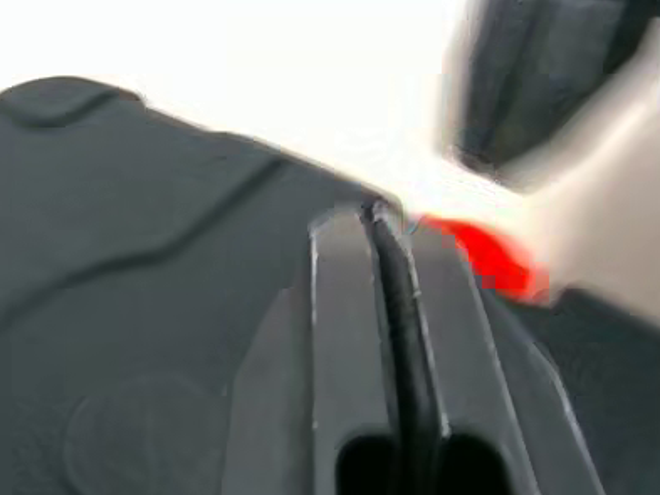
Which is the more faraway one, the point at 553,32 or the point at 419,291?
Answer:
The point at 553,32.
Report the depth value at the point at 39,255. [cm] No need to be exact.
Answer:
About 21 cm.
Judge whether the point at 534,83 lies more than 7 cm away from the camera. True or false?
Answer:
True.
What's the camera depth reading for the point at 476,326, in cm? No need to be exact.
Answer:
About 7 cm.
